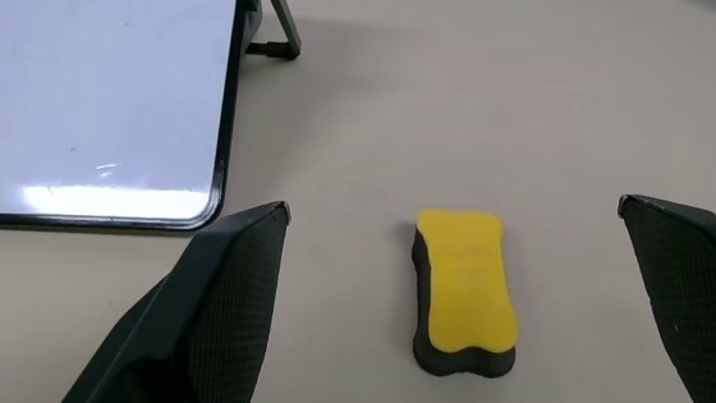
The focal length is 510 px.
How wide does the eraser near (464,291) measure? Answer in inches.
1.4
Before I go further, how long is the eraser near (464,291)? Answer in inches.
2.6
